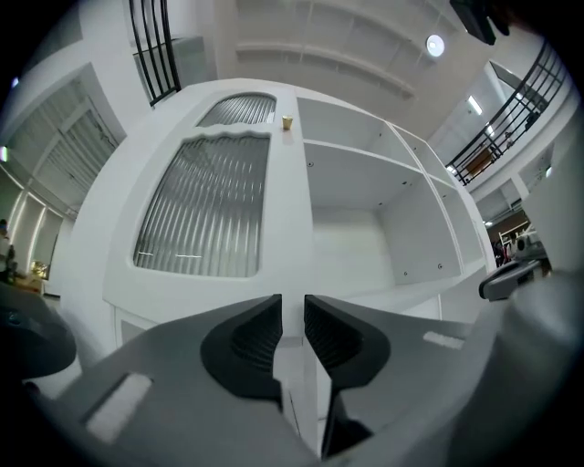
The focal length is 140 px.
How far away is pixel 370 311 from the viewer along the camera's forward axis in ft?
0.215

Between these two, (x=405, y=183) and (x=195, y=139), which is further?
(x=405, y=183)

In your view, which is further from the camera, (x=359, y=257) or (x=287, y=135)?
(x=359, y=257)

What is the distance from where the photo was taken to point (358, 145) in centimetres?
54.3

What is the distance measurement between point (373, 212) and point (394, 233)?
124 mm

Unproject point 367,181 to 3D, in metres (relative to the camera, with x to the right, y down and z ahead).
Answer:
(0.211, -0.147, 0.356)

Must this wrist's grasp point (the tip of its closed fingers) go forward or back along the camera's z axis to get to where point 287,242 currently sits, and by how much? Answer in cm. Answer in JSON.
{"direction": "forward", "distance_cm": 3.7}

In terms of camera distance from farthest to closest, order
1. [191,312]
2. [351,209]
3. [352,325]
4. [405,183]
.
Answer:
[351,209] > [405,183] > [191,312] > [352,325]

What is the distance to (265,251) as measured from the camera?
0.140m

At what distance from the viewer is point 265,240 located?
14.4 cm

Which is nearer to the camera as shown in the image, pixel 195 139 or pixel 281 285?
pixel 281 285

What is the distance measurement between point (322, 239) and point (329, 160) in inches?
9.46

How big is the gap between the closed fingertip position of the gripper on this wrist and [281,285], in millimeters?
30

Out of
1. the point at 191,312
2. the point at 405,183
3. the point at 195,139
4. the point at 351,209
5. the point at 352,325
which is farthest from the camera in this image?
the point at 351,209

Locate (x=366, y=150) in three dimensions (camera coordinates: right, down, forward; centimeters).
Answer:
(34.7, -39.3, 55.8)

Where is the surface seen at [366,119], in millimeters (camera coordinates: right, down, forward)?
(293, -457, 425)

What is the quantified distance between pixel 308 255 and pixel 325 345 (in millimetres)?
86

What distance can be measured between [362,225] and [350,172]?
230mm

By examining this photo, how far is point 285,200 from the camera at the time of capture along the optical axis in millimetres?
167

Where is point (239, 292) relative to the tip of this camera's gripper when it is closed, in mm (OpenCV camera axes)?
(-60, 5, 12)

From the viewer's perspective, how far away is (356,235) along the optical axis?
462mm

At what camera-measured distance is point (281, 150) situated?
202 mm

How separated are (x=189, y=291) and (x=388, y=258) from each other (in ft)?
1.863

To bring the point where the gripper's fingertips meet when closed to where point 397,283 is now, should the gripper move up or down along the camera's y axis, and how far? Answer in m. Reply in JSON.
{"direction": "down", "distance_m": 0.131}

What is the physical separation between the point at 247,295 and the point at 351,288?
0.369 m

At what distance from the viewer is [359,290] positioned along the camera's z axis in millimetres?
393

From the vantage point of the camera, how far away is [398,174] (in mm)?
324
